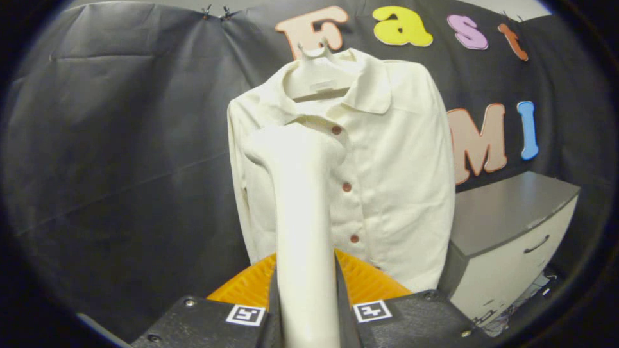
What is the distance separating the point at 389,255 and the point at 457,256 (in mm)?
154

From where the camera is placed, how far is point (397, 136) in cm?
32.3

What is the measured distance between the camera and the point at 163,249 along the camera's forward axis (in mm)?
394

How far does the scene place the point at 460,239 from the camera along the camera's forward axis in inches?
13.37

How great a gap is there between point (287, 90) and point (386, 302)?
379 millimetres

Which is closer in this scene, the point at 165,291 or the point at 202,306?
the point at 202,306

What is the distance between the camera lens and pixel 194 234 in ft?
1.544

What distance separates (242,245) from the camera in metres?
0.573

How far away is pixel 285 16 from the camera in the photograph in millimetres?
608

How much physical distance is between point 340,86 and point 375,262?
1.219 ft

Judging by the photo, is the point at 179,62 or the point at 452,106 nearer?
the point at 179,62

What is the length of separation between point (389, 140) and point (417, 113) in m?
0.076

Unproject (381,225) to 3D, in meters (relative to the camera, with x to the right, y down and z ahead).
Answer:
(0.128, 0.105, 0.347)

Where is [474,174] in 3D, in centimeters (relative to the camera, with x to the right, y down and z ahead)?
(66.3, 1.1, 65.7)

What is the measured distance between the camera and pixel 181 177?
47.3 cm

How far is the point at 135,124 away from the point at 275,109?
1.224ft

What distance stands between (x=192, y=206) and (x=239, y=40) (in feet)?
2.401

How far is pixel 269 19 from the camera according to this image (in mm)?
617

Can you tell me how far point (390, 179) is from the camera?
335mm

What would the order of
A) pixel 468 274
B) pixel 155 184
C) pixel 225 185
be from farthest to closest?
pixel 225 185
pixel 155 184
pixel 468 274

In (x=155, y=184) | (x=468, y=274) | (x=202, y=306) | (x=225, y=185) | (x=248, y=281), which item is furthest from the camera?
(x=225, y=185)

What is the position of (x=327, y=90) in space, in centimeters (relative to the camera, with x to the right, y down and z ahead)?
(3.1, -16.6, 33.5)

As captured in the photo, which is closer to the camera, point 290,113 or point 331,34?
point 290,113
